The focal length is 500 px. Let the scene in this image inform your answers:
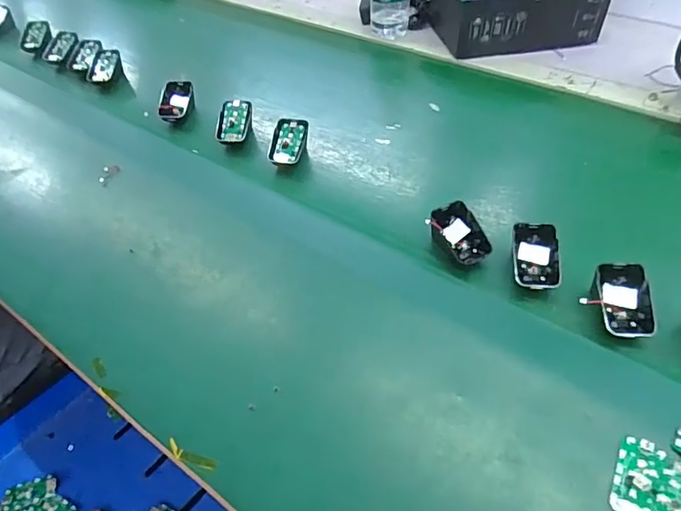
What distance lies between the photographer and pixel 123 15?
53.46 inches

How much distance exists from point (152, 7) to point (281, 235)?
100.5cm

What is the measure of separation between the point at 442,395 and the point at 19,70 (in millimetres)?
948

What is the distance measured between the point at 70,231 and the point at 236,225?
20.2 centimetres

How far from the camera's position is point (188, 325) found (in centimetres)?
50.3

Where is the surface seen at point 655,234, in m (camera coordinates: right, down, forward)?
(0.411, -0.027, 0.664)

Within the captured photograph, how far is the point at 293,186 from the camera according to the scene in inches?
25.21

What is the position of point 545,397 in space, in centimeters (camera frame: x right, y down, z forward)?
(17.5, 12.1, 43.0)

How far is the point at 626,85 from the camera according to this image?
735 millimetres

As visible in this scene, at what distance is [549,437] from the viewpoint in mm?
409

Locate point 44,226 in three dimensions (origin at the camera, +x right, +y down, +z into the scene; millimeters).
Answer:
(-368, -36, 602)

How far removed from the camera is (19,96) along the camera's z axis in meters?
0.85

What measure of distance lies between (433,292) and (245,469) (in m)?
0.25

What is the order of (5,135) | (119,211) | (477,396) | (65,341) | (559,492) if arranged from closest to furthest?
(559,492)
(477,396)
(65,341)
(119,211)
(5,135)

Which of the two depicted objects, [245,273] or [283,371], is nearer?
[283,371]

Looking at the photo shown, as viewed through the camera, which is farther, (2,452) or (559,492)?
(2,452)

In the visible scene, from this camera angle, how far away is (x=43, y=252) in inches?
22.05

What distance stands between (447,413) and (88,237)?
44.7 centimetres

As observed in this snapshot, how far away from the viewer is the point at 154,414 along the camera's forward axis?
44.2 centimetres

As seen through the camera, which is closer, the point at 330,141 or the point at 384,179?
the point at 384,179

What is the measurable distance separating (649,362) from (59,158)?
78.3 cm

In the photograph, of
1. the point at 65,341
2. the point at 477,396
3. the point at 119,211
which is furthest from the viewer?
the point at 119,211

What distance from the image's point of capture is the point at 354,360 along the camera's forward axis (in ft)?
1.55
